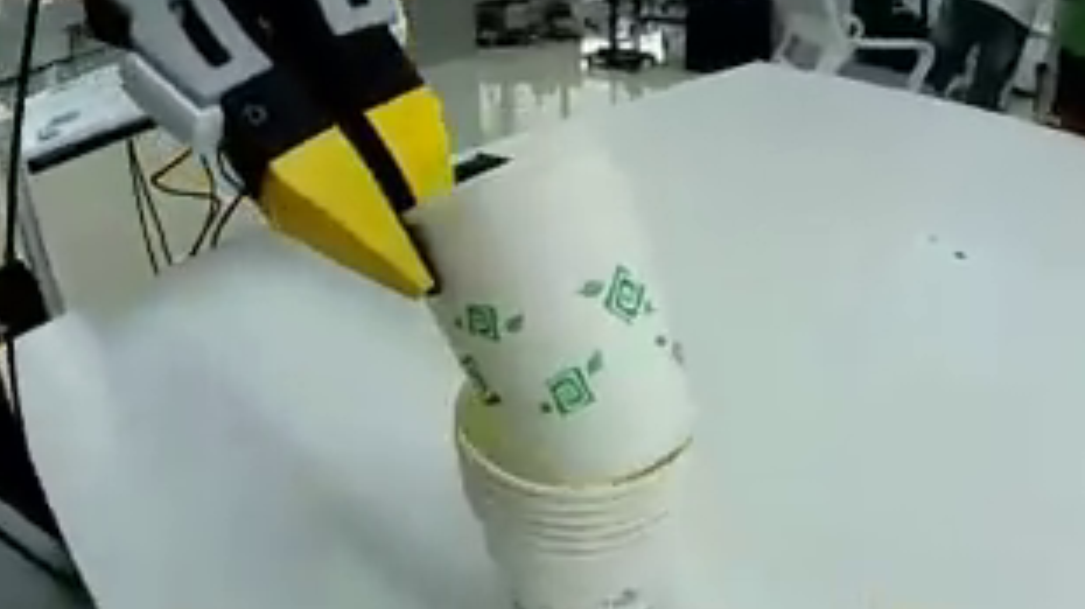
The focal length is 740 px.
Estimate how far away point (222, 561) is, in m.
0.295
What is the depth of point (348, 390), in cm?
41.4
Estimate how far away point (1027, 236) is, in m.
0.585
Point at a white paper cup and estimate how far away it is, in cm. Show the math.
Pixel: (551, 309)
Edge pixels: (461, 359), (661, 284)
Apparent size = sqrt((661 - 461)^2 + (359 - 284)^2) = 214 px
Real size ≈ 5.6 cm
Depth = focal length * real size / apparent size = 740 * 5.6 / 214 = 19.4 cm
